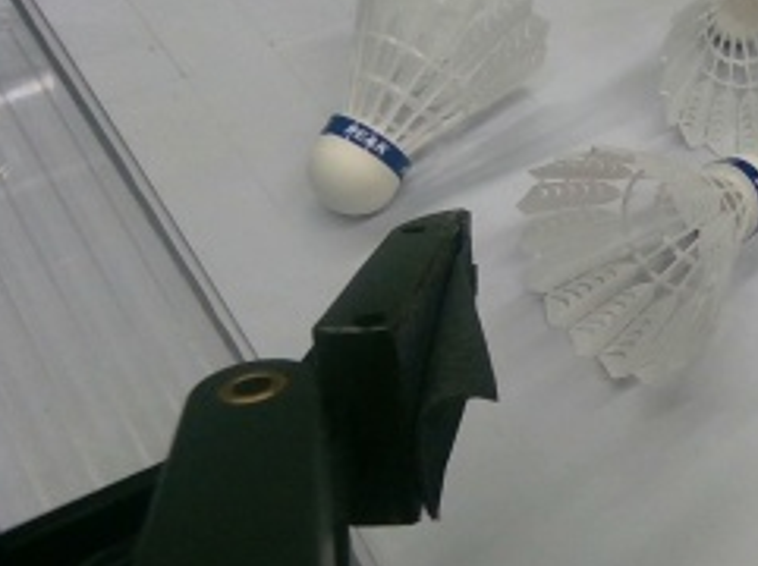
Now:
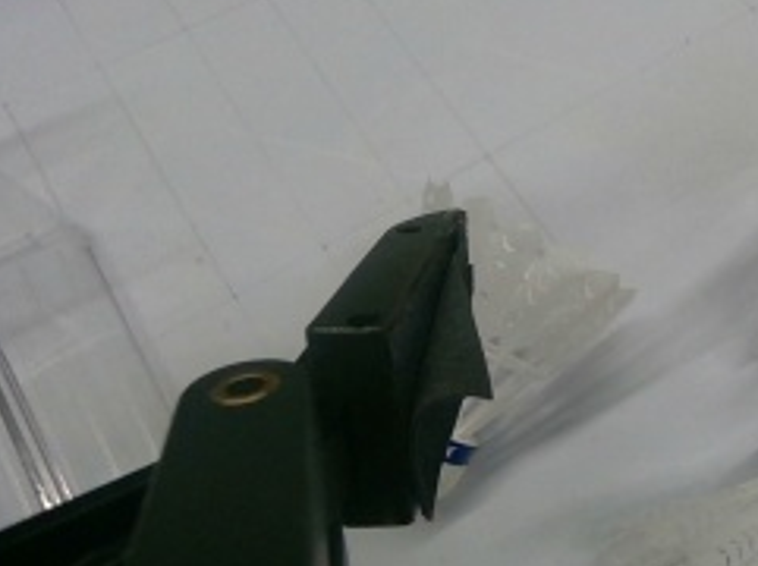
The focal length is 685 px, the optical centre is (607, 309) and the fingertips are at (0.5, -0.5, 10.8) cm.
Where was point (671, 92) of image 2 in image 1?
out of view
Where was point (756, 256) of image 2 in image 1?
[657, 67]
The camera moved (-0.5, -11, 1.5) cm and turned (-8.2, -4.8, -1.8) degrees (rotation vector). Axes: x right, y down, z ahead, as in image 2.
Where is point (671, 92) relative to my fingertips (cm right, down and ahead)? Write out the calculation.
Match in image 1: out of view, so can't triangulate
Estimated depth ~ 24.6 cm
Right of the camera = (x - centre x) * depth / focal length = (671 - 607) * 24.6 / 685 = 2.3 cm
Down from the camera = (y - centre y) * depth / focal length = (92 - 309) * 24.6 / 685 = -7.8 cm
From the fingertips = (right, down, depth) - fingertips = (2.3, -7.8, 24.6) - (0.5, -0.5, 10.8) = (1.8, -7.3, 13.8) cm
Between the fingers? no
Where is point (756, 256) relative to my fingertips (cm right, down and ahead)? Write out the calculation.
Match in image 1: (657, 67)
Lens distortion: small
Corrected for the turn = (657, 67) rotated by (8.2, 4.8, 1.8) degrees = (730, -51)
Disparity in y = -51 - 256 = -307 px
Pixels from centre = -51 - 309 = -360 px
Depth = (focal length * move down - pixels from centre * move ahead) / disparity = (685 * (-11) - (-360) * 1.5) / (-307) = (-7535 - (-540)) / (-307) = -6995 / (-307) = 22.8 cm
Right of the camera = (x - centre x) * depth / focal length = (756 - 607) * 22.8 / 685 = 5.0 cm
Down from the camera = (y - centre y) * depth / focal length = (256 - 309) * 22.8 / 685 = -1.8 cm
From the fingertips = (right, down, depth) - fingertips = (5.0, -1.8, 22.8) - (0.5, -0.5, 10.8) = (4.5, -1.3, 12.0) cm
Between the fingers? no
